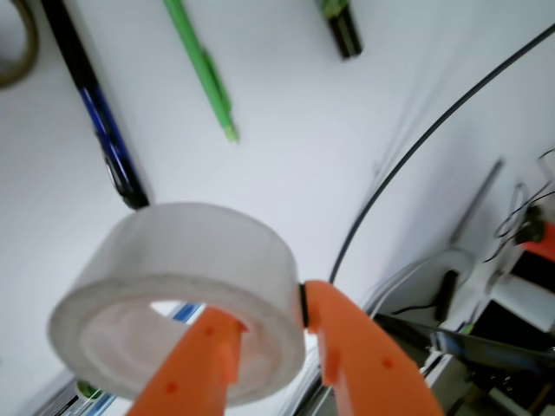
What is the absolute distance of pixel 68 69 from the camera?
0.481 feet

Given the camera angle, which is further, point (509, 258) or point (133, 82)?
point (509, 258)

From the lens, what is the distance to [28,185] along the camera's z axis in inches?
6.20

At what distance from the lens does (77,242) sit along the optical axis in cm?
18.3

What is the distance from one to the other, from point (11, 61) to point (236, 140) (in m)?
0.12

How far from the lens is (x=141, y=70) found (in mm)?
165

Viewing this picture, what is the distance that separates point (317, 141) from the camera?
0.26m

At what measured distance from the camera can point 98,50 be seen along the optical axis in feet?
0.49

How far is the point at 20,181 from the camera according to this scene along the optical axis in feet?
0.51

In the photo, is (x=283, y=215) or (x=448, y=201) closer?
(x=283, y=215)

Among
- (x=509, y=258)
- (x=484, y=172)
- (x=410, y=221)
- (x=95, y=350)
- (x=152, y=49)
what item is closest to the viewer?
(x=95, y=350)

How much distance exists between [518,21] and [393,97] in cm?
22.2

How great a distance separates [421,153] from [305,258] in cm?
19.1

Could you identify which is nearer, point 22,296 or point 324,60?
point 22,296

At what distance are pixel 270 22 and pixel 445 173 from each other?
12.64 inches

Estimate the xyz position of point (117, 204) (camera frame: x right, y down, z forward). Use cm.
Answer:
(-10.7, -0.5, 18.7)

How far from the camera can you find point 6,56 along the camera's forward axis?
13.2 centimetres

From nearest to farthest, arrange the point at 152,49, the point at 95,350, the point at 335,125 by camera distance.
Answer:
the point at 95,350, the point at 152,49, the point at 335,125

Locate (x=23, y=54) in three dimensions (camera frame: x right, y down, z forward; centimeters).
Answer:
(-12.3, -7.4, 13.5)

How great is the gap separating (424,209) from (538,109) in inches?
12.04

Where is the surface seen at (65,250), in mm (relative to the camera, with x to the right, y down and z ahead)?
(-135, 22, 181)

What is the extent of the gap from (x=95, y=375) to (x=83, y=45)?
0.496 ft

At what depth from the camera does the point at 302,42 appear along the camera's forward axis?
0.21m
